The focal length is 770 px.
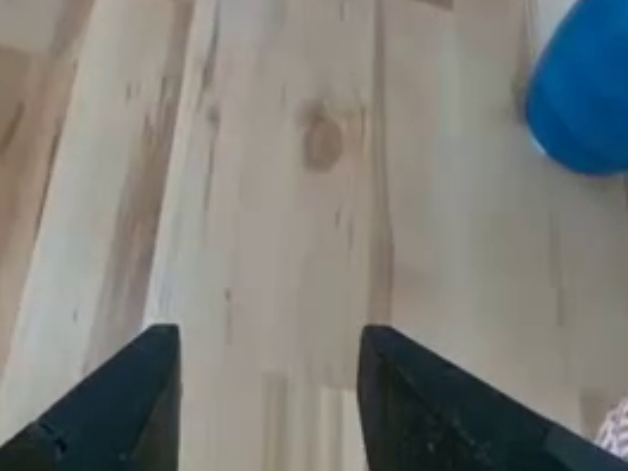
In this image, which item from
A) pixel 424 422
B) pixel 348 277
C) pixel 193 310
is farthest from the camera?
pixel 348 277

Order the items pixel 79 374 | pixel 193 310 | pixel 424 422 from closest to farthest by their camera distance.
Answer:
pixel 424 422
pixel 79 374
pixel 193 310

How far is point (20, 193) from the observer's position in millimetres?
279

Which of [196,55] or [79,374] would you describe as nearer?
[79,374]

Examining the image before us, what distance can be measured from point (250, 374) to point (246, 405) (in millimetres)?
12

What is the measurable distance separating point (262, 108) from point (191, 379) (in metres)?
0.127

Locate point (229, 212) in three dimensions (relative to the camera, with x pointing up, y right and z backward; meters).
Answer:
(0.009, -0.035, -0.309)

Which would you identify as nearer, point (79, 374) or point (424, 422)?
point (424, 422)

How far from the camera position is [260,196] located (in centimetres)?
31.9

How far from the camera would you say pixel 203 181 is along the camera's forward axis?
311 mm

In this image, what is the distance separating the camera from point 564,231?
37.0 cm

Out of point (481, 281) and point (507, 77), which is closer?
point (481, 281)

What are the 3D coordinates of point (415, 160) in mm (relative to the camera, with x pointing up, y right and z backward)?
(34, 44, -357)

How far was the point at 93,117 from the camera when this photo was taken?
0.305 meters

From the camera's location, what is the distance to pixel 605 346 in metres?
0.349

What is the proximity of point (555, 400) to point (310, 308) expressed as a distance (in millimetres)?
108

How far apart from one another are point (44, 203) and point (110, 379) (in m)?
0.215

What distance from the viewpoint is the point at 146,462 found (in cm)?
7.1

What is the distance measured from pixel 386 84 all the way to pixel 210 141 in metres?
0.097

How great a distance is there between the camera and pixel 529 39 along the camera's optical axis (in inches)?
16.59

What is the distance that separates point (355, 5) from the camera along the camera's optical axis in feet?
1.269

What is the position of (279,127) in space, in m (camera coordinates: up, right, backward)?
(0.047, -0.016, -0.337)
